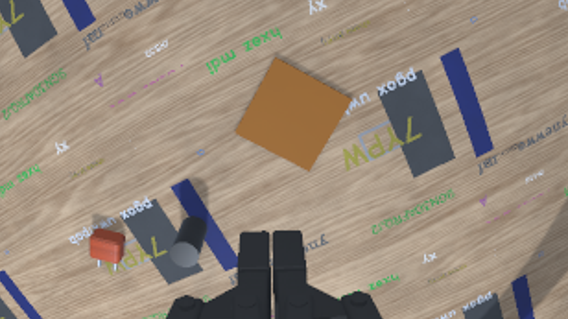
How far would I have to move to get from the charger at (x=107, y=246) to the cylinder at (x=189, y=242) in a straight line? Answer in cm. 10.3 cm.
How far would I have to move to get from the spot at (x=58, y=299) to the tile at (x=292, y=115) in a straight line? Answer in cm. 37.4 cm.
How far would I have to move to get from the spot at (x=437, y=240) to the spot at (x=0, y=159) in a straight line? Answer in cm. 49.3 cm.
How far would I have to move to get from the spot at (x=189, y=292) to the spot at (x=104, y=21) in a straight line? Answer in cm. 30.6 cm.
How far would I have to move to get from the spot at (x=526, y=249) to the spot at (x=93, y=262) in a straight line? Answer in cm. 50.7 cm.
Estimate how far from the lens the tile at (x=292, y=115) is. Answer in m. 0.412 m.
